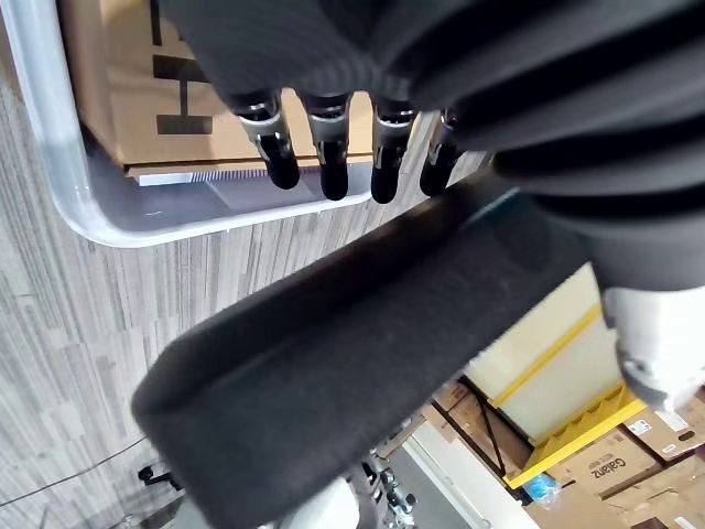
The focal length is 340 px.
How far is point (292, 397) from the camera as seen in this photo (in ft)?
0.258

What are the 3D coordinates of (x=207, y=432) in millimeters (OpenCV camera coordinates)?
(-32, 31, 72)

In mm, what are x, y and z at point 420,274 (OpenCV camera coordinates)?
(16, -3, 94)

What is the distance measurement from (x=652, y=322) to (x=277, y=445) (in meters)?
0.107

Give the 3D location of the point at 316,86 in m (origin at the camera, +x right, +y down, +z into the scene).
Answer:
(-0.010, -0.045, 0.079)

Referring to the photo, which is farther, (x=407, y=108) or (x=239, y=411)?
(x=407, y=108)

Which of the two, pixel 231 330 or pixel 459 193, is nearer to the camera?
pixel 231 330

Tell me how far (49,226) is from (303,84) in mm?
931

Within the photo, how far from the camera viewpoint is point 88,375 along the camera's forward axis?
1.083 m

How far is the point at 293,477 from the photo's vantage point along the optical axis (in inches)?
3.01

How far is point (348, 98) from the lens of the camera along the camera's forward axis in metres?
0.118

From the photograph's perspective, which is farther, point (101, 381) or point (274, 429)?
point (101, 381)

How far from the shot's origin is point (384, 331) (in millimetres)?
88

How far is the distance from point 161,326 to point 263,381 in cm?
126.1

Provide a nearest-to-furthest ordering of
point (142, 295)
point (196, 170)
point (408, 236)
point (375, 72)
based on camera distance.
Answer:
point (375, 72), point (408, 236), point (196, 170), point (142, 295)

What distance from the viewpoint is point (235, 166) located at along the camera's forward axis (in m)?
0.302

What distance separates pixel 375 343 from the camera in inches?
3.41

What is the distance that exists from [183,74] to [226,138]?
0.054 m

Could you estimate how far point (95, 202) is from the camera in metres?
0.285

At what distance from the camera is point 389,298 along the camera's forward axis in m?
0.090

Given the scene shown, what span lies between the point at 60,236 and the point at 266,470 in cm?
95.6

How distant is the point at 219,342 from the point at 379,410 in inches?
1.67

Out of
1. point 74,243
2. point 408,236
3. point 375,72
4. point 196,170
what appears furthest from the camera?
point 74,243
